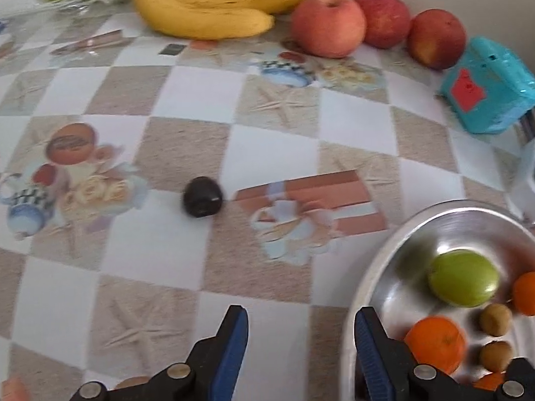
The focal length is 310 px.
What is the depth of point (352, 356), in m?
0.142
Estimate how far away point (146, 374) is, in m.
0.146
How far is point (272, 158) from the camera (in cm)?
21.2
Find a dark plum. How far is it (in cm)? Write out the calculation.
Position in the image: (203, 196)
Edges: (198, 177), (206, 217)
Apparent size = √((206 − 198)² + (217 − 177)²) = 41 px
Physical size ≈ 2.5 cm
Depth = focal length × physical size ÷ apparent size = 310 × 2.5 ÷ 41 = 18.9 cm
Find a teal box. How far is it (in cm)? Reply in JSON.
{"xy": [489, 90], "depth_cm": 22.8}
